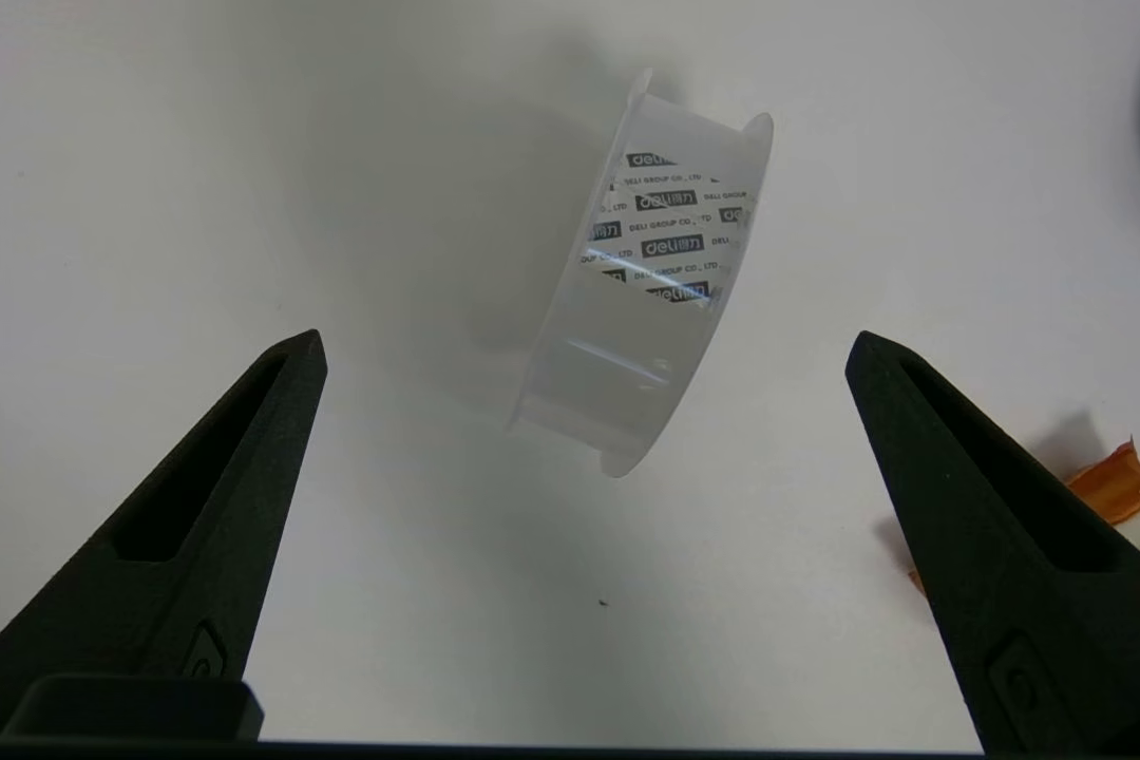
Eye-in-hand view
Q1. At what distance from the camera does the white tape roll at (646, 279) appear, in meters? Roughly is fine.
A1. 0.15 m

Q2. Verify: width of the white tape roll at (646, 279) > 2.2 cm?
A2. yes

